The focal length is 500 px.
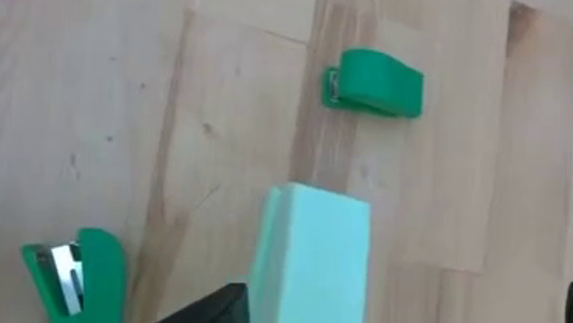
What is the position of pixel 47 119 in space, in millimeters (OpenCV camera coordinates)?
(-78, -13, 179)

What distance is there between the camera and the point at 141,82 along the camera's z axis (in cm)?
18.8

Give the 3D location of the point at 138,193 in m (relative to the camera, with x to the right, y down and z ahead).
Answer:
(-0.050, 0.012, 0.182)

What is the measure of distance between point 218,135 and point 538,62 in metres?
0.159

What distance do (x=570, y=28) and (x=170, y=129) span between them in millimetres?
201

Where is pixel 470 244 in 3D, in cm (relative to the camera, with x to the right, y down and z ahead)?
(8.1, 3.7, 21.0)

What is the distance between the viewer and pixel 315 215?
160 mm

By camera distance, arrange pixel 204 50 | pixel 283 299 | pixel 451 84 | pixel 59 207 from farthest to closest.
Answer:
pixel 451 84 → pixel 204 50 → pixel 59 207 → pixel 283 299

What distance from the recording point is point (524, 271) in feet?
0.705

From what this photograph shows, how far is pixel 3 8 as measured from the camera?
18.2cm

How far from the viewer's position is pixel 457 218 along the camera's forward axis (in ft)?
0.691

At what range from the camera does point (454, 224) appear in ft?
0.688

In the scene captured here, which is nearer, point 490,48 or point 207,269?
point 207,269

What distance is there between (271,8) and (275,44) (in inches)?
0.56

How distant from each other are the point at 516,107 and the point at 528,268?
0.250 feet

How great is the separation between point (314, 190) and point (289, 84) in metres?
0.056

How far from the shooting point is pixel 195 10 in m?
0.197

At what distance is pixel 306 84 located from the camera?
0.203 m

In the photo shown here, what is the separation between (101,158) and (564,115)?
20.8 cm

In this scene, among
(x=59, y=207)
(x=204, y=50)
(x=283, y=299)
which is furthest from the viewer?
(x=204, y=50)

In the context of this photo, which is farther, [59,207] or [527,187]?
[527,187]

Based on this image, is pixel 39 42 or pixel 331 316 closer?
pixel 331 316

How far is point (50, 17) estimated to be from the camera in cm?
18.4
